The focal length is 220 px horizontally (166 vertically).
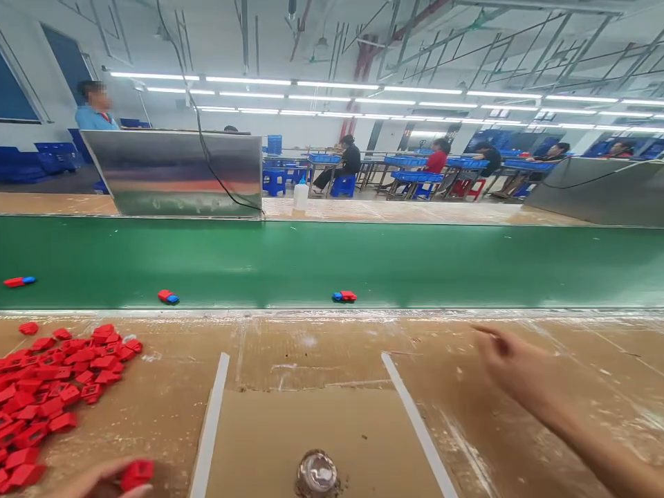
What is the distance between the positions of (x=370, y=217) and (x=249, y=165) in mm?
631

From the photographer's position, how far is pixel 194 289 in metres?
1.12

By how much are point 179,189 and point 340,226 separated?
713 mm

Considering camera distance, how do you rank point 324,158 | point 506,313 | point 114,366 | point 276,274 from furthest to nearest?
point 324,158, point 276,274, point 506,313, point 114,366

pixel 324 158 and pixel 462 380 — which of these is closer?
pixel 462 380

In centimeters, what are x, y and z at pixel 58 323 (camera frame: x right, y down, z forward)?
(-52.4, 19.4, 30.7)

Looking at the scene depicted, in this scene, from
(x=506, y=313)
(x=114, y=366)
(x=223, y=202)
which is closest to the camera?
(x=114, y=366)

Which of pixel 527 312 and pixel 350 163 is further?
pixel 350 163

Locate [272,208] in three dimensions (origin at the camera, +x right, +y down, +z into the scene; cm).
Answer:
(-30.2, -27.2, 109.1)

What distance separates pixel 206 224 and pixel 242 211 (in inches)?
7.22

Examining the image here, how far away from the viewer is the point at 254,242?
1024 mm

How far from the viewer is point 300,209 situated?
42.69 inches

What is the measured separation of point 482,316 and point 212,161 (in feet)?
3.20

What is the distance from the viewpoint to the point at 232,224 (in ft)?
3.04

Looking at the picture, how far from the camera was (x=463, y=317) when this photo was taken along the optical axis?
0.57 metres

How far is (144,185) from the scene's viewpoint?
0.72m

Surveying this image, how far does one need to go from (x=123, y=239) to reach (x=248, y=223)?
0.60 meters

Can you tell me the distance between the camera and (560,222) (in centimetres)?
163.0

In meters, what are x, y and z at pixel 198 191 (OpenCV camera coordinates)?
(-0.530, -0.308, 0.796)

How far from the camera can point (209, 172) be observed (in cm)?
74.8

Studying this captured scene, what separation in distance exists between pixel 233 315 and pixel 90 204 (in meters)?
1.20

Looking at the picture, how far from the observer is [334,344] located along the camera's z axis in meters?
0.41
